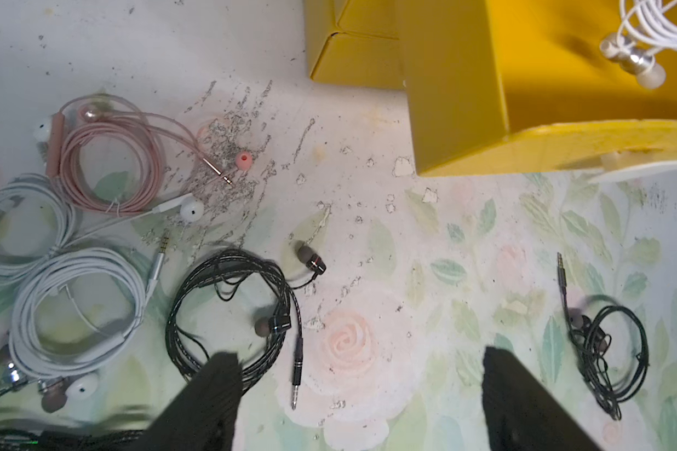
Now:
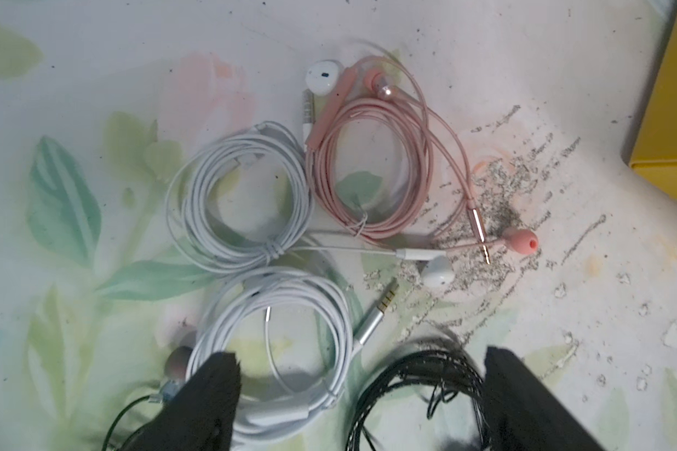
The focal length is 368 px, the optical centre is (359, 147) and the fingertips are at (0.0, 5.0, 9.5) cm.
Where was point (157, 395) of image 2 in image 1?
[2, 389]
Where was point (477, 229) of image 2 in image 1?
[214, 170]
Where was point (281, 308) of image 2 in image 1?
[79, 286]
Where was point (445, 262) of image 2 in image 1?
[193, 199]
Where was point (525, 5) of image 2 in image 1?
[190, 18]
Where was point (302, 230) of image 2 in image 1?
[70, 229]
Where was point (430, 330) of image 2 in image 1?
[210, 248]
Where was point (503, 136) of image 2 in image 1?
[211, 104]
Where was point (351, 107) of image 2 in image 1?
[71, 137]
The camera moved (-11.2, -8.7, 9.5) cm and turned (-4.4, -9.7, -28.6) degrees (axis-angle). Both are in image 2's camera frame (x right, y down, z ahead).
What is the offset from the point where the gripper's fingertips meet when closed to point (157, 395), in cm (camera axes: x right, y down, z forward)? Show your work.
Same point in image 1: (2, 389)
Lens distortion: small
Corrected for the turn = (2, 389) rotated by (4.4, 9.7, 28.6) degrees = (62, 170)
Shift in y = 170 - 395 = -225 px
Pixels from centre = 170 - 147 = 23 px
Depth = (focal length × move down - pixels from centre × move ahead) / shift = (368 × (-8.7) - 23 × 9.5) / (-225) = (-3201.6 - 218.5) / (-225) = -3420.1 / (-225) = 15.2 cm
Right of the camera ≈ -8.3 cm
Down from the camera ≈ 9.6 cm
Offset = (right, down, depth) - fingertips = (-8.3, 9.6, 15.2) - (0.0, 5.0, 9.5) = (-8.3, 4.6, 5.7) cm
If I closed now, would that point be between the fingertips? no
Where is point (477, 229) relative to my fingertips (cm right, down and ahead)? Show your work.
Same point in image 1: (214, 170)
Lens distortion: small
Corrected for the turn = (214, 170) rotated by (4.4, 9.7, 28.6) degrees = (292, 88)
Shift in x = 292 - 477 = -185 px
Pixels from centre = 292 - 359 = -67 px
Depth = (focal length × move right - pixels from centre × move ahead) / shift = (368 × (-11.2) - (-67) × 9.5) / (-185) = (-4121.6 - (-636.5)) / (-185) = -3485.1 / (-185) = 18.8 cm
Right of the camera ≈ 6.0 cm
Down from the camera ≈ 3.9 cm
Offset = (right, down, depth) - fingertips = (6.0, 3.9, 18.8) - (0.0, 5.0, 9.5) = (6.0, -1.1, 9.3) cm
If I closed now, would that point be between the fingertips? no
